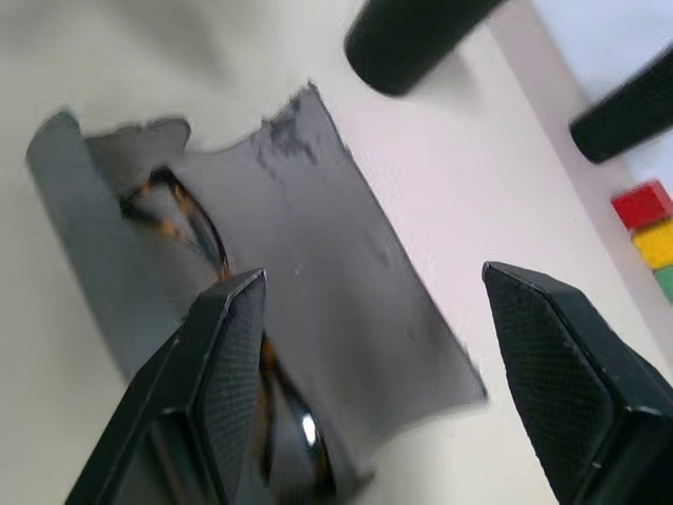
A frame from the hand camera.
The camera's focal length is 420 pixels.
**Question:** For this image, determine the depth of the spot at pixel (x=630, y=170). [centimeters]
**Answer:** 52.8 centimeters

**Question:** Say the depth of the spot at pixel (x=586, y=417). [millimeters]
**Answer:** 62 millimeters

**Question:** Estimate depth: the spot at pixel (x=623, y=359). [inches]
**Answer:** 2.4 inches

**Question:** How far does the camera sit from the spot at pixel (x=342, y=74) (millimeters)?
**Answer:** 271 millimeters

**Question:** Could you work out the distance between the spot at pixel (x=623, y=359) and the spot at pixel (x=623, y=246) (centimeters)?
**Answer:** 44.6 centimeters

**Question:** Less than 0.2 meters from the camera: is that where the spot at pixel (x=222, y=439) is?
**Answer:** yep

